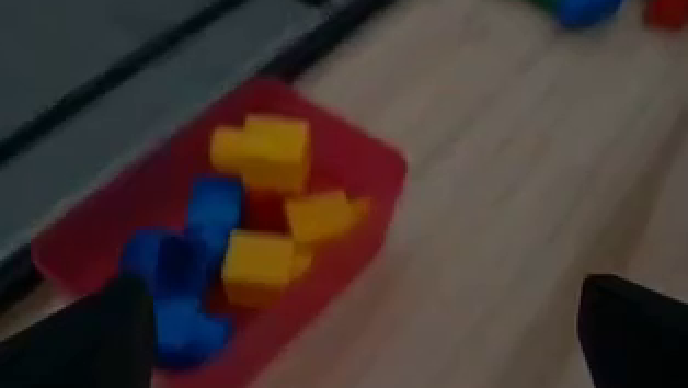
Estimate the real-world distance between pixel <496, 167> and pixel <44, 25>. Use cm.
193.0 cm
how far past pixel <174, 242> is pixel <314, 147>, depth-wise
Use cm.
6.5 cm
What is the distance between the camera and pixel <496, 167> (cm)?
49.5 cm
